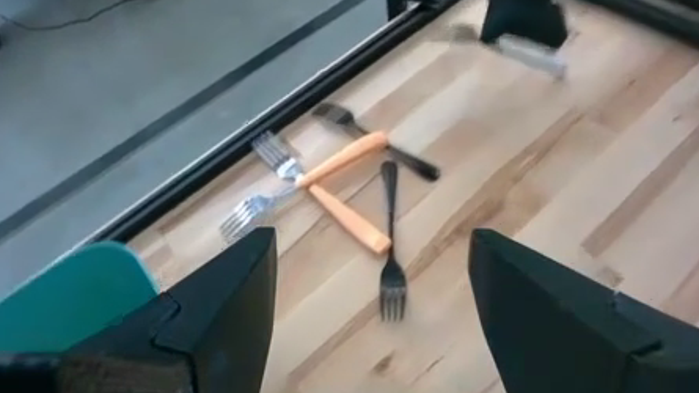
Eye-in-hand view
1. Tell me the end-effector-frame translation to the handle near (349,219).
1.0 cm right; 17.0 cm down; 35.5 cm forward
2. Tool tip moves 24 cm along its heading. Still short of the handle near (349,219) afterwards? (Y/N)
Y
